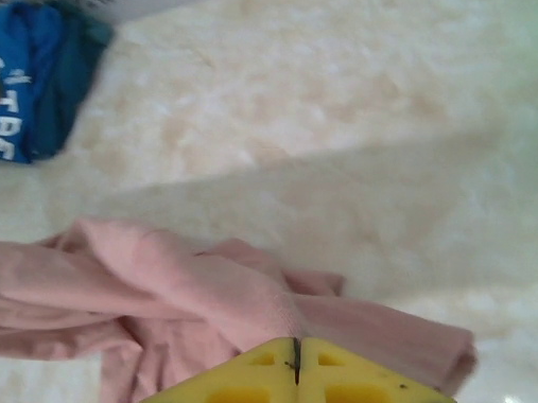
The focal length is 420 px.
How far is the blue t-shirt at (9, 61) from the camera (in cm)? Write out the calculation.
Actual span ≈ 19.8 cm
Edges: (6, 160), (11, 4)
Span in pixels = √((11 − 6)² + (160 − 4)²) = 156 px
Distance = focal length × actual span ÷ span in pixels = 420 × 19.8 ÷ 156 = 53.3 cm
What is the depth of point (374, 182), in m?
0.365
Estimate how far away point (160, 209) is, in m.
0.446
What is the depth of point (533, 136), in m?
0.329
